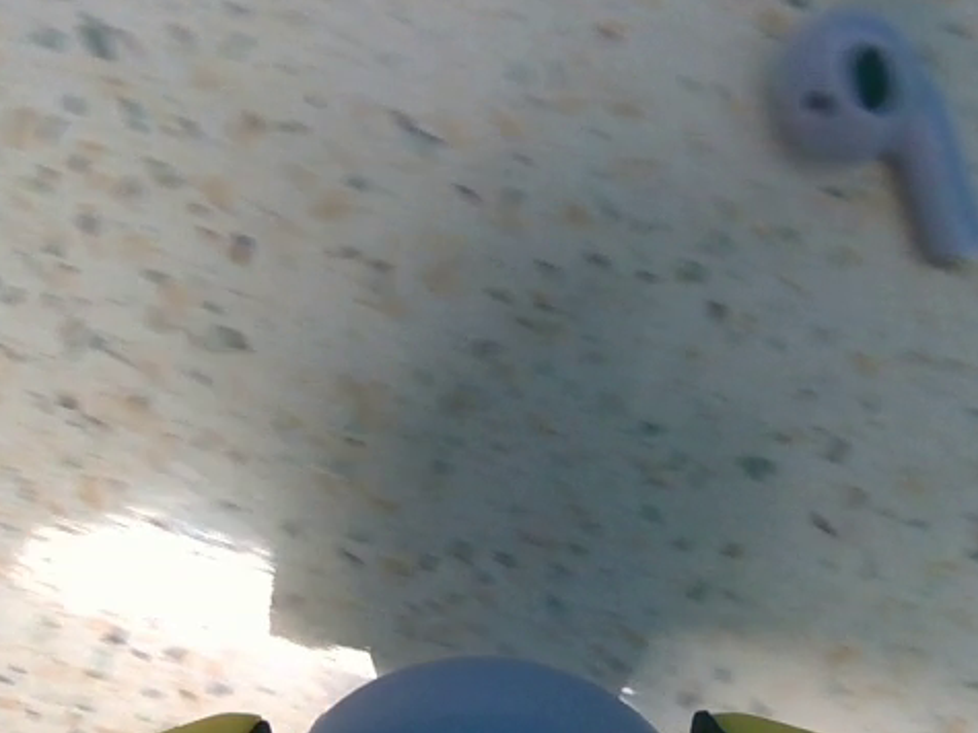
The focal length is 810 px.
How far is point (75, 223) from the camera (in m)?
0.102
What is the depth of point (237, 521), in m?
0.111
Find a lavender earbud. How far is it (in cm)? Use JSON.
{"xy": [859, 99], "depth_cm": 7.8}
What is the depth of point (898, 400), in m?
0.100
